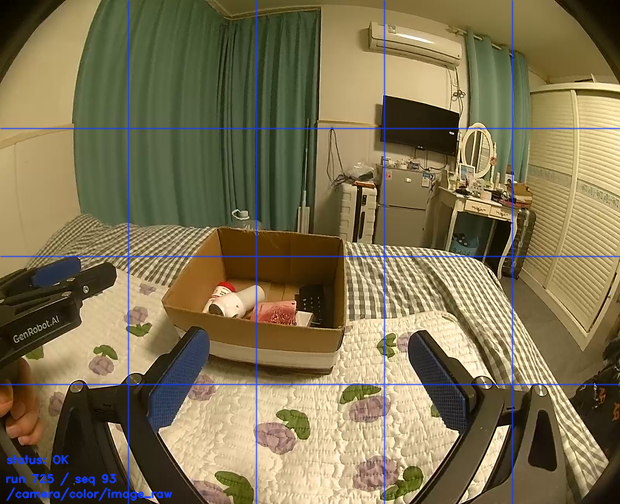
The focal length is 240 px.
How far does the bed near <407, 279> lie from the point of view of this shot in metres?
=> 0.46 m
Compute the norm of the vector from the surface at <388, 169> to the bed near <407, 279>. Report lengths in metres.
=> 1.39 m
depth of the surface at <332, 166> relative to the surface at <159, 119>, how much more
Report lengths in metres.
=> 0.92 m
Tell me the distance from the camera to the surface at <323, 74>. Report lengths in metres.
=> 1.66 m
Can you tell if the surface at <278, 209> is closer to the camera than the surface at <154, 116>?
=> No
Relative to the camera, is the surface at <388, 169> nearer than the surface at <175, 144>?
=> No
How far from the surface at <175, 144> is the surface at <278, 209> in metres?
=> 1.17 m
